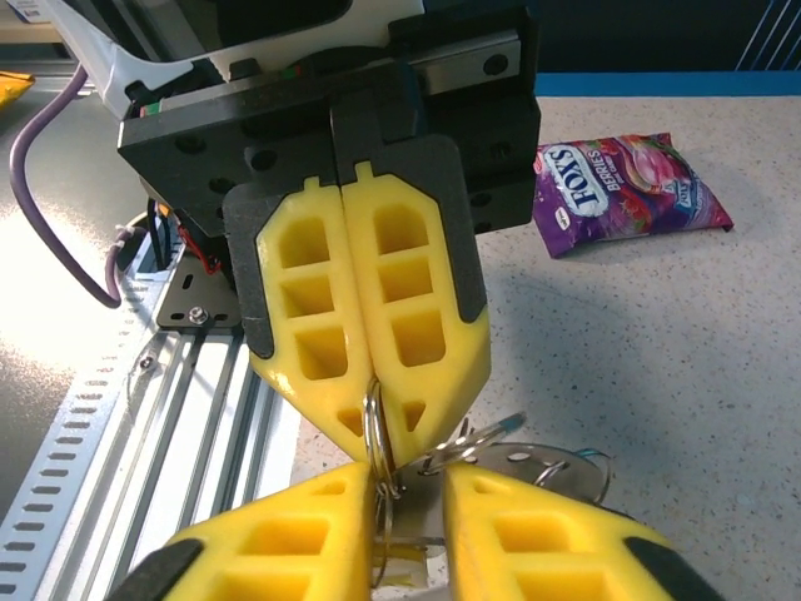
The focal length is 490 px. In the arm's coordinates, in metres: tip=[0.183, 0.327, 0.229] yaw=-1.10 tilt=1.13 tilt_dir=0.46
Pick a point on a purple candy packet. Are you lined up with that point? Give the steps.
Purple candy packet: pixel (627, 187)
Going straight down, the gripper lands at: (409, 497)
Offset right in the picture ≈ 0.197 m
Offset up in the picture ≈ 0.316 m
Picture right, in the arm's axes = (cos(yaw), sin(yaw)) = (cos(-1.10), sin(-1.10)) = (0.454, -0.891)
Picture up, in the arm's axes = (-sin(yaw), cos(yaw)) = (0.891, 0.454)
Move = offset right × picture right + offset up × picture up = 0.197 × (0.454, -0.891) + 0.316 × (0.891, 0.454) = (0.371, -0.032) m
New position = tip + move = (0.183, 0.327) + (0.371, -0.032) = (0.554, 0.295) m
Length of the move = √(0.371² + (-0.032)²) = 0.372 m
Lined up (within 0.02 m)? 0.372 ≥ 0.02, so no
